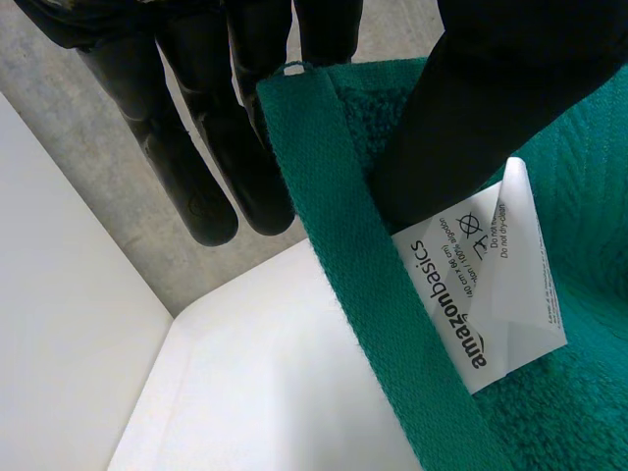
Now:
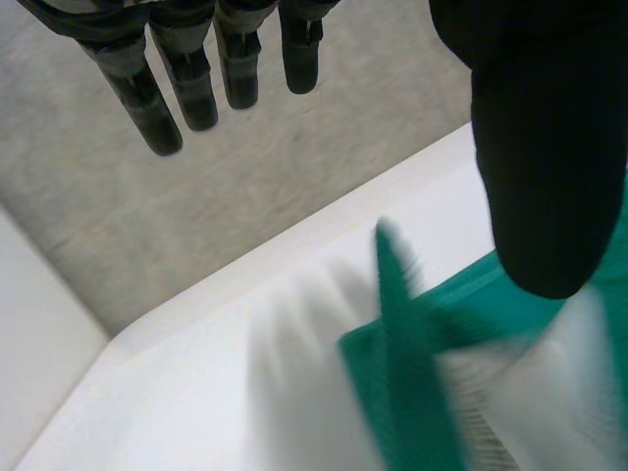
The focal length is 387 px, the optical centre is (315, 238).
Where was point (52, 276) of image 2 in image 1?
[129, 266]
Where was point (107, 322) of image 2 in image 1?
[168, 304]
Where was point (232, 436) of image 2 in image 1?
[305, 390]
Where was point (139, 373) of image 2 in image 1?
[215, 347]
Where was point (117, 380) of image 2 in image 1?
[195, 351]
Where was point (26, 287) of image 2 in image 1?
[115, 276]
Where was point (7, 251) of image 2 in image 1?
[100, 247]
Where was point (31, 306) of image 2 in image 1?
[121, 291]
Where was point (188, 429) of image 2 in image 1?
[271, 386]
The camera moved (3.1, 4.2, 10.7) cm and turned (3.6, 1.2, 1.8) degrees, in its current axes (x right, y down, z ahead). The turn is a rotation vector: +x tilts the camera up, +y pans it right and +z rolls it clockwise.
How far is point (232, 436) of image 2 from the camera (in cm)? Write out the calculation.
Same point in image 1: (305, 390)
Lens distortion: small
Without the rotation = (305, 390) rotated by (-3.6, -1.2, -1.8) degrees = (302, 419)
Shift in x = 302 − 232 = 70 px
Pixels from centre = 302 − 315 = -13 px
Depth = (focal length × move right − pixels from centre × move ahead) ÷ shift = (387 × 3.1 − (-13) × 10.7) ÷ 70 = (1199.7 − (-139.1)) ÷ 70 = 1338.8 ÷ 70 = 19.1 cm
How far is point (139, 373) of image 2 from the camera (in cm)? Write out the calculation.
Same point in image 1: (215, 347)
Lens distortion: small
Without the rotation = (215, 347) rotated by (-3.6, -1.2, -1.8) degrees = (208, 378)
Shift in x = 208 − 139 = 69 px
Pixels from centre = 208 − 315 = -107 px
Depth = (focal length × move right − pixels from centre × move ahead) ÷ shift = (387 × 3.1 − (-107) × 10.7) ÷ 69 = (1199.7 − (-1144.9)) ÷ 69 = 2344.6 ÷ 69 = 34.0 cm
